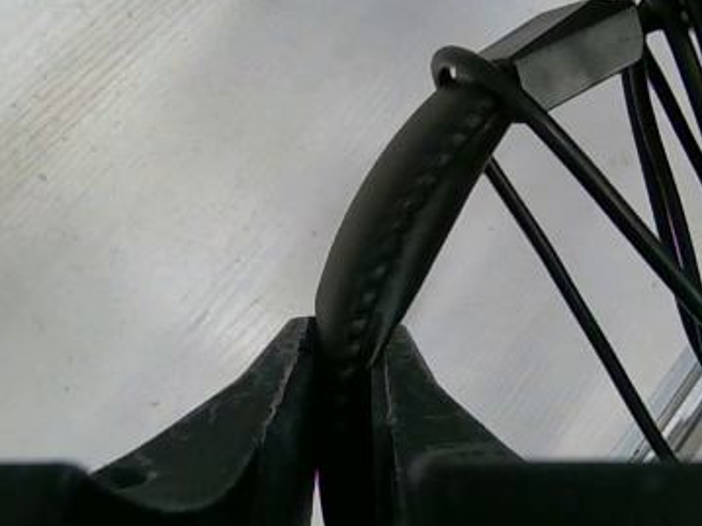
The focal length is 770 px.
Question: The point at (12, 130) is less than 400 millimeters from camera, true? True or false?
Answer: True

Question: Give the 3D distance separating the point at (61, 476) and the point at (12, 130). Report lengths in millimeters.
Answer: About 281 millimeters

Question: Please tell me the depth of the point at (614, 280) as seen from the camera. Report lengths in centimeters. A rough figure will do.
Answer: About 39 centimeters

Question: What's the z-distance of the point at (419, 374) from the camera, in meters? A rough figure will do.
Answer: About 0.11 meters

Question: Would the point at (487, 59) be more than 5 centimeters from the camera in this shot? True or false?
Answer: True

